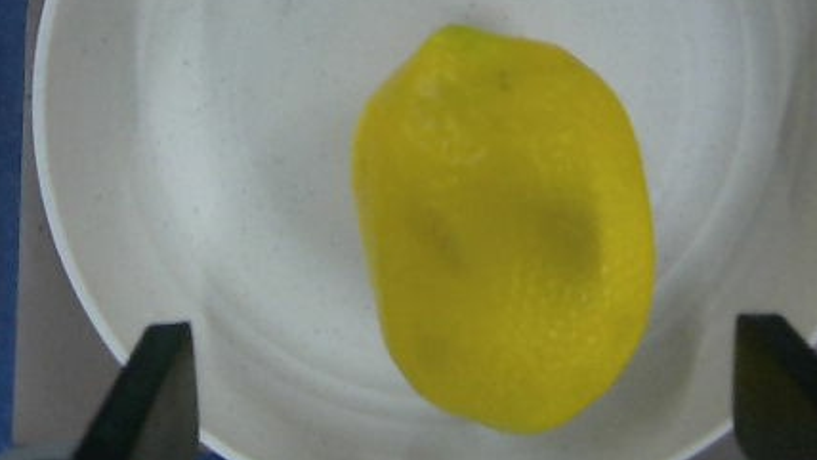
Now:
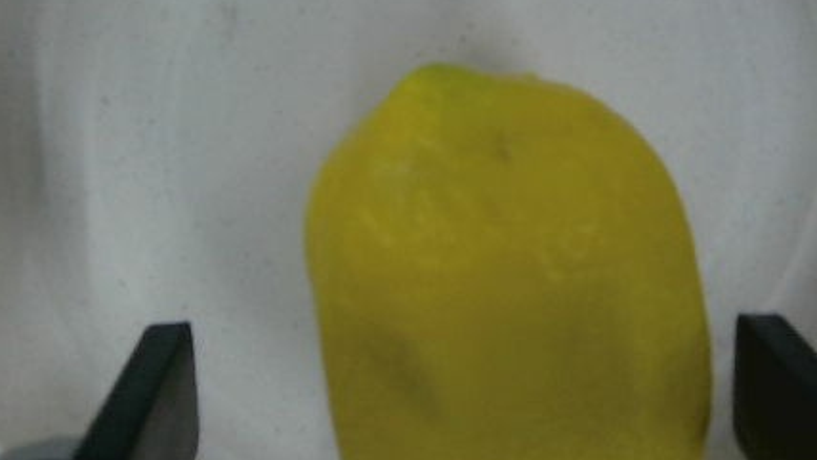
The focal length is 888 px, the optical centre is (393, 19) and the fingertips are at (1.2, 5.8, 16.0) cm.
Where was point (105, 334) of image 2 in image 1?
[182, 250]
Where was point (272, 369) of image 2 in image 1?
[312, 281]
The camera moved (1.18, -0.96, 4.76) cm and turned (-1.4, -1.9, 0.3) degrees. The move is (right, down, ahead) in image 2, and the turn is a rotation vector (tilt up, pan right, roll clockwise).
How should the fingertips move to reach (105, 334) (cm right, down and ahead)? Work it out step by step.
Match in image 1: (182, 250)
Lens distortion: small
Without the rotation = (182, 250) rotated by (1.4, 1.9, -0.3) degrees = (215, 226)
Parallax in x = 215 − 105 = 110 px
Pixels from centre = 215 − 393 = -178 px
Depth = (focal length × move right − pixels from centre × move ahead) ÷ parallax = (888 × 1.18 − (-178) × 4.76) ÷ 110 = (1047.84 − (-847.28)) ÷ 110 = 1895.12 ÷ 110 = 17.2 cm
Right of the camera = (x − centre x) × depth ÷ focal length = (105 − 393) × 17.2 ÷ 888 = -5.6 cm
Down from the camera = (y − centre y) × depth ÷ focal length = (334 − 19) × 17.2 ÷ 888 = 6.1 cm
From the fingertips = (right, down, depth) − fingertips = (-5.6, 6.1, 17.2) − (1.2, 5.8, 16.0) = (-6.8, 0.3, 1.2) cm
Between the fingers? no
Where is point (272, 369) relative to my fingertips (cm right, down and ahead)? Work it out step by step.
Match in image 1: (312, 281)
Lens distortion: small
Without the rotation = (312, 281) rotated by (1.4, 1.9, -0.3) degrees = (343, 257)
Parallax in y = 257 − 369 = -112 px
Pixels from centre = 257 − 19 = 238 px
Depth = (focal length × move down − pixels from centre × move ahead) ÷ parallax = (888 × (-0.96) − 238 × 4.76) ÷ (-112) = (-852.48 − 1132.88) ÷ (-112) = -1985.36 ÷ (-112) = 17.7 cm
Right of the camera = (x − centre x) × depth ÷ focal length = (272 − 393) × 17.7 ÷ 888 = -2.4 cm
Down from the camera = (y − centre y) × depth ÷ focal length = (369 − 19) × 17.7 ÷ 888 = 7.0 cm
From the fingertips = (right, down, depth) − fingertips = (-2.4, 7.0, 17.7) − (1.2, 5.8, 16.0) = (-3.6, 1.2, 1.7) cm
Between the fingers? no
